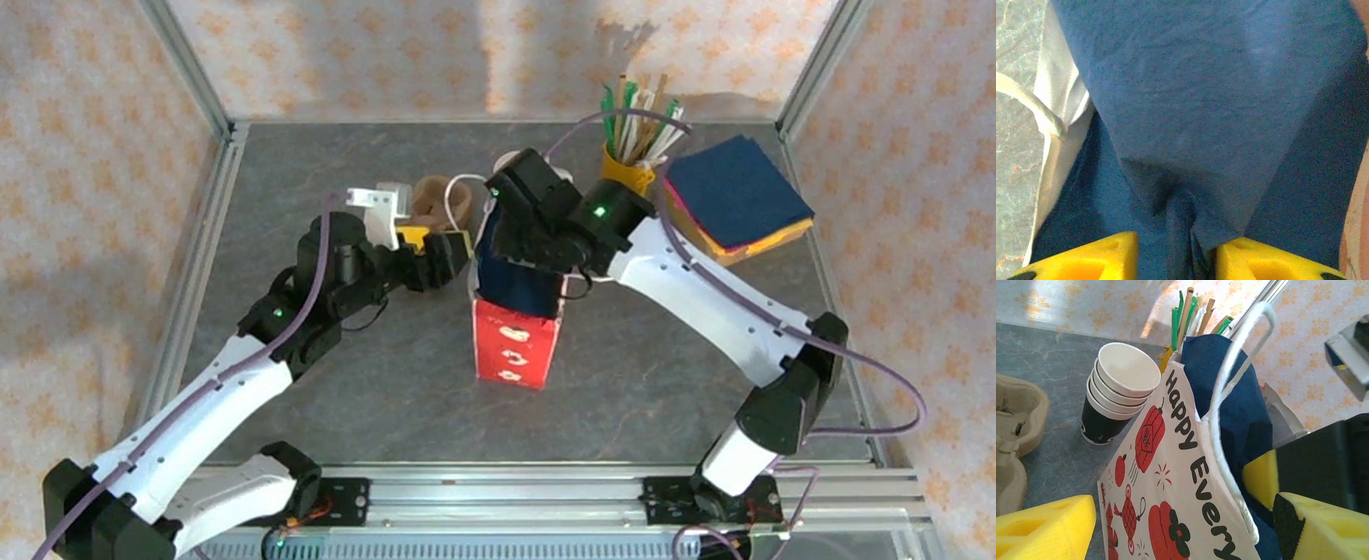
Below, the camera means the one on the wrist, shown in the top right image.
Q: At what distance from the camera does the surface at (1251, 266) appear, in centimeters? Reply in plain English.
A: About 6.8cm from the camera.
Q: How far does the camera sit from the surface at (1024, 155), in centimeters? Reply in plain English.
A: The camera is 43.7cm from the surface at (1024, 155).
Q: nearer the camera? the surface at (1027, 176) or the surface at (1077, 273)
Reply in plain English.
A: Going with the surface at (1077, 273).
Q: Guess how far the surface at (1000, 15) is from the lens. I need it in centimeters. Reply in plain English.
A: About 47.6cm from the camera.
